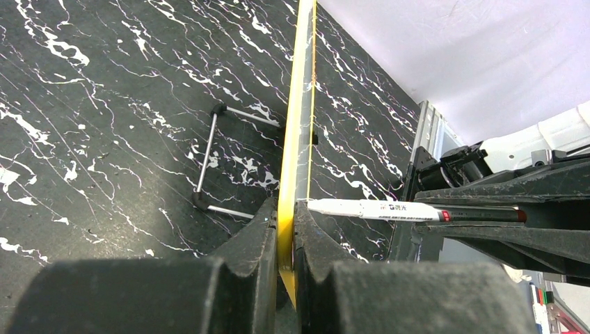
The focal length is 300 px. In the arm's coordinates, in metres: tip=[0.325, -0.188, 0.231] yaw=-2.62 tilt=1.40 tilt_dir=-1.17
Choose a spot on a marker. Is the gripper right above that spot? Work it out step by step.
Marker: pixel (369, 209)
Going straight down, the gripper lands at: (171, 270)
Offset right in the picture ≈ 0.039 m
Offset up in the picture ≈ 0.001 m
Picture right, in the arm's axes = (cos(yaw), sin(yaw)) = (cos(-2.62), sin(-2.62)) = (-0.867, -0.498)
Picture up, in the arm's axes = (-sin(yaw), cos(yaw)) = (0.498, -0.867)
Move = offset right × picture right + offset up × picture up = 0.039 × (-0.867, -0.498) + 0.001 × (0.498, -0.867) = (-0.033, -0.020) m
Goal = tip + move = (0.325, -0.188) + (-0.033, -0.020) = (0.292, -0.208) m
Length of the move = √((-0.033)² + (-0.020)²) = 0.039 m
Lined up (within 0.02 m)? 0.039 ≥ 0.02, so no
